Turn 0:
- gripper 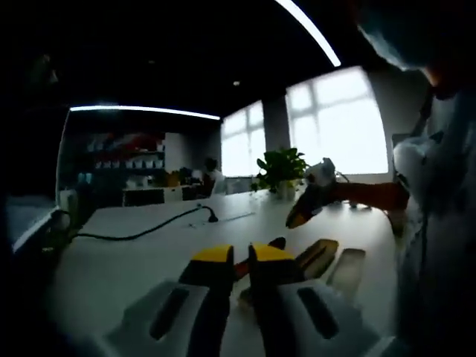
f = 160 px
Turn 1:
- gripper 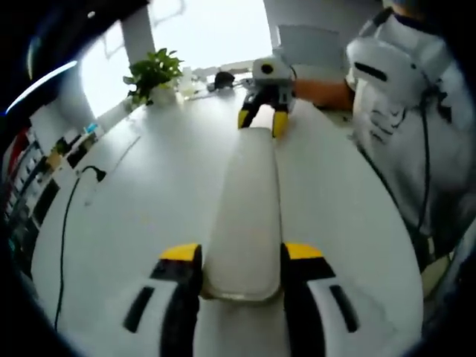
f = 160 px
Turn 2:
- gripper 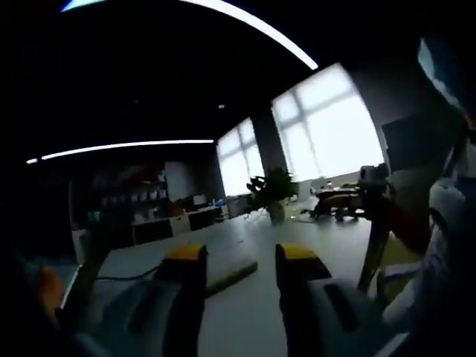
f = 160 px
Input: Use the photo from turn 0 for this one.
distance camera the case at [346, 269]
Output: Somewhere near 19.3 centimetres.
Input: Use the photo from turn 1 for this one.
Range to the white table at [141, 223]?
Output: Somewhere near 17.9 centimetres.
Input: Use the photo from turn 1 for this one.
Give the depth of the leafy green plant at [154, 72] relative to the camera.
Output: Around 61.8 centimetres.
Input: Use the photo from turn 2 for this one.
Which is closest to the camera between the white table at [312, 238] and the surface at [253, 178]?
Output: Looks like the white table at [312, 238].
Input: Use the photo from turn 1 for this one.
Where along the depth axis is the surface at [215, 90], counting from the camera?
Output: The camera is 70.2 centimetres from the surface at [215, 90].
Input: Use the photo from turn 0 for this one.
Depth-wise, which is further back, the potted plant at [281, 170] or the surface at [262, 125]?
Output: The surface at [262, 125], I'd say.
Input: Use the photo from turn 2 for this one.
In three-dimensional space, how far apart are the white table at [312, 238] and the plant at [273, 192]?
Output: roughly 58.1 centimetres
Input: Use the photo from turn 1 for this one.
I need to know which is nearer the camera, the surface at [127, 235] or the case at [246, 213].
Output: The closer one is the case at [246, 213].
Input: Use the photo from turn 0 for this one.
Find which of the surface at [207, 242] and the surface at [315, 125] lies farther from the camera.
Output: The surface at [315, 125] is further away.
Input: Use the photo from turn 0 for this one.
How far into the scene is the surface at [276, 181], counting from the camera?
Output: About 108.8 centimetres.
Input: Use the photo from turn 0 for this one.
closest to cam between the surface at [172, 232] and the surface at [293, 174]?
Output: the surface at [172, 232]
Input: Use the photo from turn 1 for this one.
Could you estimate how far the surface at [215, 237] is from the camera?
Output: 12.1 centimetres from the camera.
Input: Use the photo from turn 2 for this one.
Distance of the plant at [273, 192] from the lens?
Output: Depth: 110.7 centimetres.
